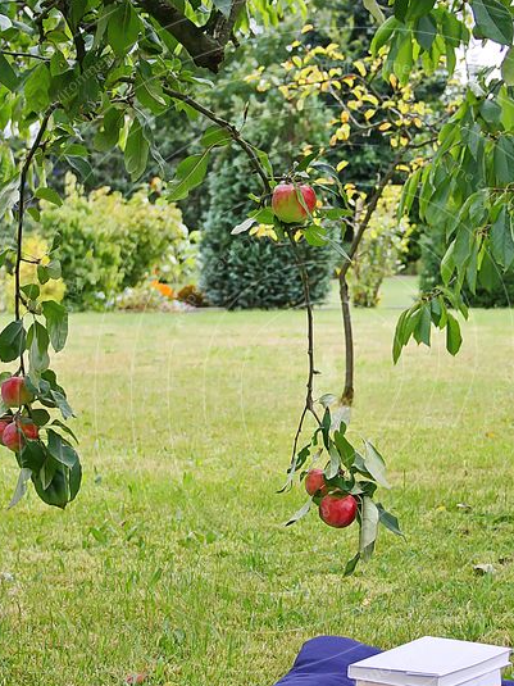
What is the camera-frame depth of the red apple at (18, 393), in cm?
162.0
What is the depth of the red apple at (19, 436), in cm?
161.3
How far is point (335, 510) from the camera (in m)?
1.533
